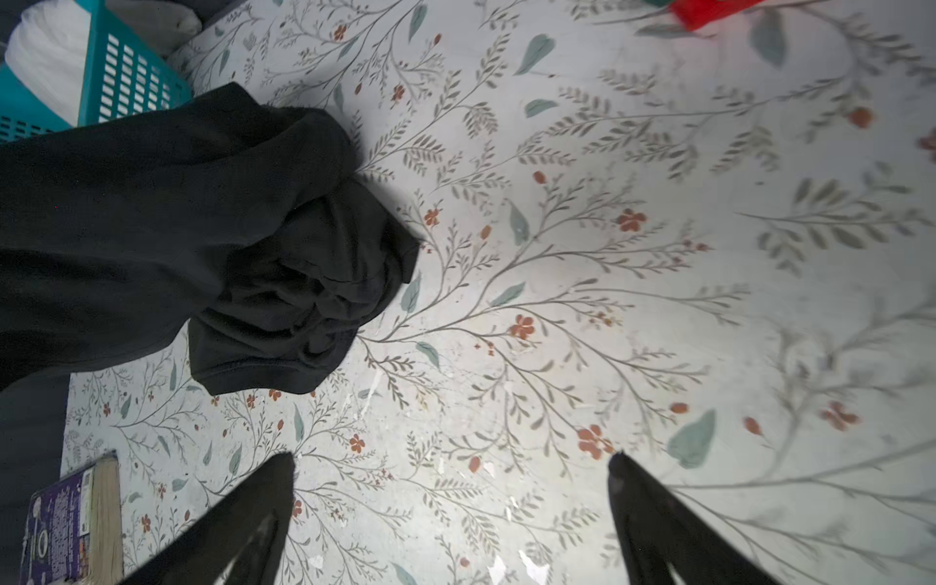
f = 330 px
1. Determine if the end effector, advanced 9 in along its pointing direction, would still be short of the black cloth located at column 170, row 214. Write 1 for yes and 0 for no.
0
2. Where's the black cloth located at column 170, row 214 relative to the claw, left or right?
Left
